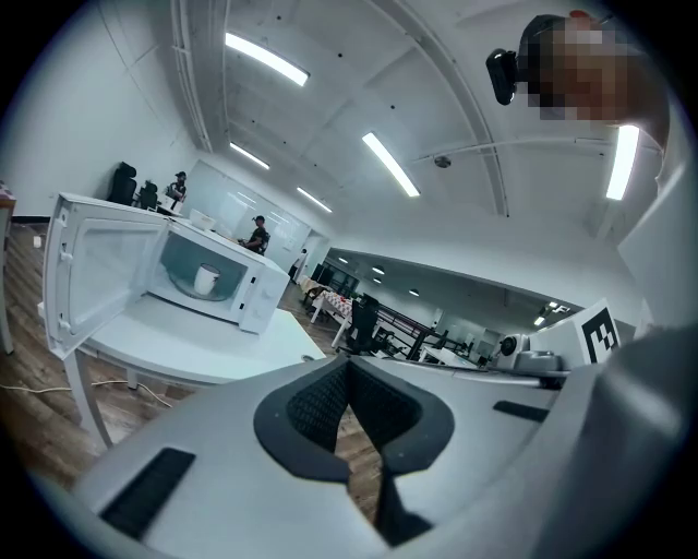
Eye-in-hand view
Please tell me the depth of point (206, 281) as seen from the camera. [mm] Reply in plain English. Measured from the camera, point (206, 281) is 458 mm away.
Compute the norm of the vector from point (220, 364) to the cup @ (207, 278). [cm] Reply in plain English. Going straight from point (220, 364) to the cup @ (207, 278) covers 29.6 cm.
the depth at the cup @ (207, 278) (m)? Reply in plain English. The cup @ (207, 278) is at a depth of 0.458 m.
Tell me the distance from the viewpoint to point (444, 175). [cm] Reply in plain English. The z-distance from the camera to point (444, 175) is 248.3 cm.
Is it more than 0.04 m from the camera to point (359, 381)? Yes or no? yes
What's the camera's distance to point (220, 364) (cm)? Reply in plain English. From where the picture was taken, point (220, 364) is about 32.2 cm away.
